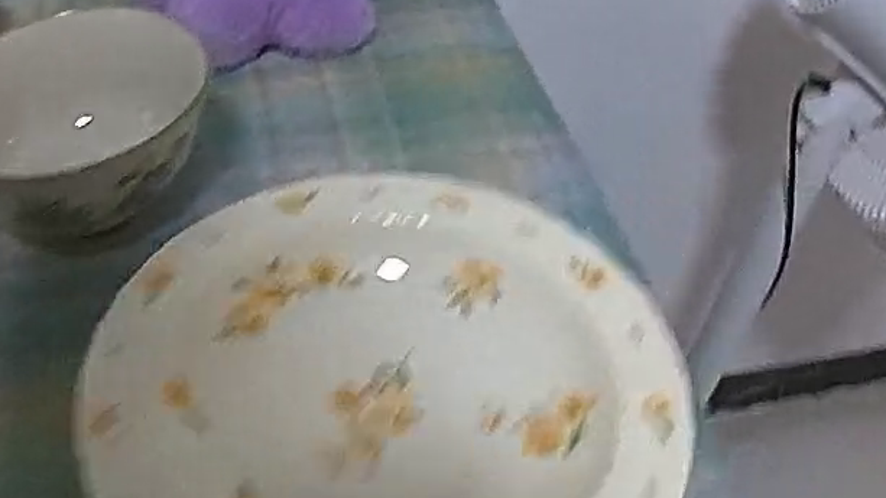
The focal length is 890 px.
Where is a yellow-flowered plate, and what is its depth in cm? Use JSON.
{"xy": [380, 422], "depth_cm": 32.0}
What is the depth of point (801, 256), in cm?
96.4
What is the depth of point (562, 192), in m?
0.40
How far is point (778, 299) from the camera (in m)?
1.02
